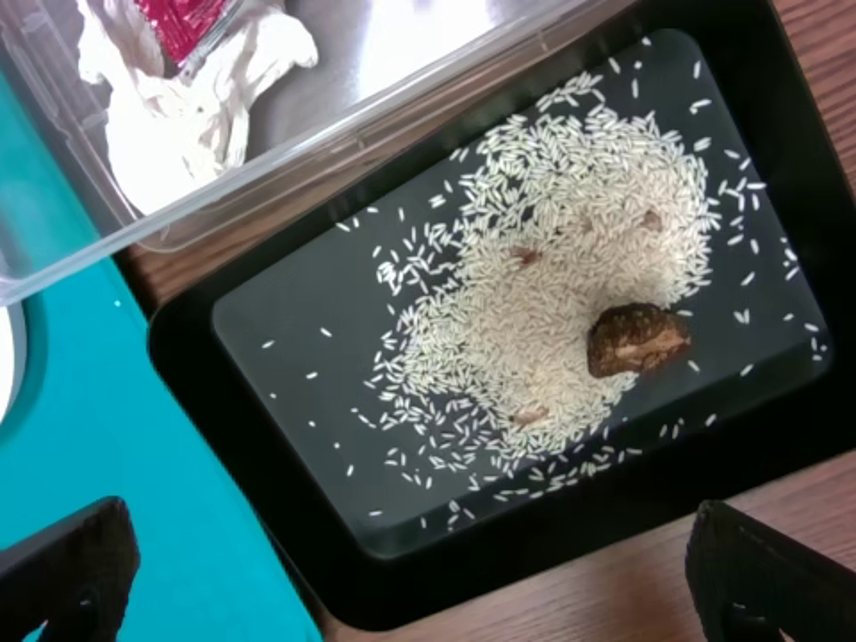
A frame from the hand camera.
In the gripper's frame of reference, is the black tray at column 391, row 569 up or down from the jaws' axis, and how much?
Down by 18.0 cm.
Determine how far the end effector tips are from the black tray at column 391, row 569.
~23.7 cm.
